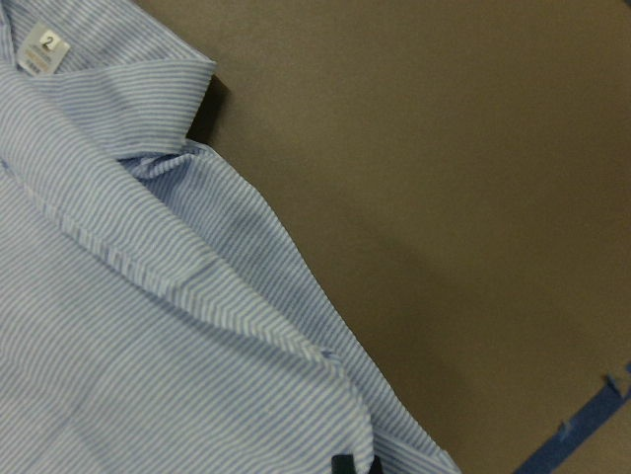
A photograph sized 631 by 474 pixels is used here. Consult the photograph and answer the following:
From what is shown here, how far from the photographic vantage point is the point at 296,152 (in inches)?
8.47

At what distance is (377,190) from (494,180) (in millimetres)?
52

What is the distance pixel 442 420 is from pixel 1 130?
0.737ft

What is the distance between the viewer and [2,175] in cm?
21.3

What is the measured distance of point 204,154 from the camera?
214 mm

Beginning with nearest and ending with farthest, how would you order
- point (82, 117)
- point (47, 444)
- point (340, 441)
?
point (340, 441) → point (47, 444) → point (82, 117)

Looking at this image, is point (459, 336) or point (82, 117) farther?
point (82, 117)

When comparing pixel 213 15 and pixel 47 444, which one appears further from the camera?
pixel 213 15

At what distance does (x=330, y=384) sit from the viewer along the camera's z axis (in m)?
0.151

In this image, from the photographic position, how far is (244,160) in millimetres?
218

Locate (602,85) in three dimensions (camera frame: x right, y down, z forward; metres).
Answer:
(0.128, -0.067, 0.203)

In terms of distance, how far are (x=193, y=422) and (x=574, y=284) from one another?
16.5 cm

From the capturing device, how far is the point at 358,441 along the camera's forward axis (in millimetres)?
147

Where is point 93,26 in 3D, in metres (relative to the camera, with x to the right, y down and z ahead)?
(-0.111, -0.103, 0.225)

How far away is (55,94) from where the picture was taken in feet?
0.729

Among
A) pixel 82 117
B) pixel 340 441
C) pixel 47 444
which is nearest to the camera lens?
pixel 340 441

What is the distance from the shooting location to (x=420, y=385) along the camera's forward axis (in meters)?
0.197

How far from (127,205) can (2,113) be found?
7.6 centimetres

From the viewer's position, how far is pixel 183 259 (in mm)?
168

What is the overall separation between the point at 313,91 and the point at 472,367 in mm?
145

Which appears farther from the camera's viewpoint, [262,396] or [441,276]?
[441,276]

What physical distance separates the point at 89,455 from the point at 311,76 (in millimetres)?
191

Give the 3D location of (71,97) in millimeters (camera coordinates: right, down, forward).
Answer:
(-119, -67, 221)
